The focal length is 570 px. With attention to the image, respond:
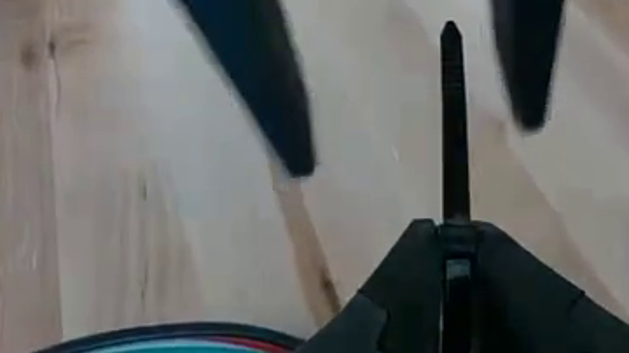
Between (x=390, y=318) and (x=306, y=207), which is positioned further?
(x=306, y=207)

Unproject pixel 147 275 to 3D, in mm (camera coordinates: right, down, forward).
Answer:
(-57, 34, 210)

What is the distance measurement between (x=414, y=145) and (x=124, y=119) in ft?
0.411

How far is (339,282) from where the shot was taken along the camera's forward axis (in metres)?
0.202

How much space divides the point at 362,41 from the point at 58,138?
0.142 m

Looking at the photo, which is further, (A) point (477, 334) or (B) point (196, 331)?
(B) point (196, 331)

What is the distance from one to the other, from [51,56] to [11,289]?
4.81 inches

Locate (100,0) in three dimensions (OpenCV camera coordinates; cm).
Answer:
(-11.1, -9.3, 31.2)

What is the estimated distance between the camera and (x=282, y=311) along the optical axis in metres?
0.197

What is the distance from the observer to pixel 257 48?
92 mm

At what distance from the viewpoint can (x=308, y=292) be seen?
20.0 centimetres

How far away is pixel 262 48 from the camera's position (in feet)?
0.302

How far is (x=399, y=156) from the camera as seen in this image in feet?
0.768

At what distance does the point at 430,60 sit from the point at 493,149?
0.061 metres

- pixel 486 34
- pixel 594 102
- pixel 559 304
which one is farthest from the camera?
pixel 486 34

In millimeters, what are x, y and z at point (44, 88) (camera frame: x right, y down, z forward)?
(-119, -40, 272)

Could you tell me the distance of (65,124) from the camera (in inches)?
10.12

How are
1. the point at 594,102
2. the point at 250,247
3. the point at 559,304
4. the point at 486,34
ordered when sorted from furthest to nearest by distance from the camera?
1. the point at 486,34
2. the point at 594,102
3. the point at 250,247
4. the point at 559,304

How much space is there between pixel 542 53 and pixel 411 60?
0.610 feet

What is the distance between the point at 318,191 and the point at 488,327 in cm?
14.9

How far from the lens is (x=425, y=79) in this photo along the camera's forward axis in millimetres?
260

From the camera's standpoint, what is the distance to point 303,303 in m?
0.198

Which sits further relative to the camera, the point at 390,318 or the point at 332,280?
the point at 332,280
